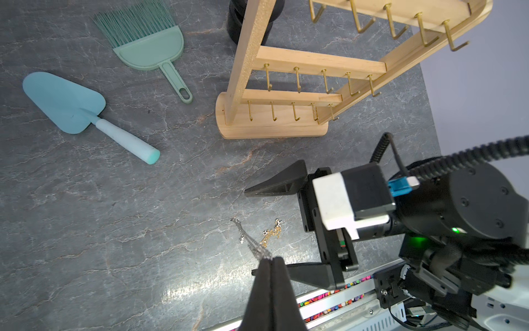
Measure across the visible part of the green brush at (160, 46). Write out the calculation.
Physical size: about 11.4 cm
Edge pixels: (130, 67), (182, 32)
Apparent size = sqrt((182 - 130)^2 + (67 - 32)^2) = 63 px
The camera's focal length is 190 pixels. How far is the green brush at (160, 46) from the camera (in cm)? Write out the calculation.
Depth = focal length * physical size / apparent size = 190 * 11.4 / 63 = 34.4 cm
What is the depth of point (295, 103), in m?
0.332
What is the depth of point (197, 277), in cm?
31.5
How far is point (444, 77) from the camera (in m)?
0.590
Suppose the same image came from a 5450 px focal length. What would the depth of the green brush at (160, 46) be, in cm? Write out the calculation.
Depth = focal length * physical size / apparent size = 5450 * 11.4 / 63 = 986.2 cm
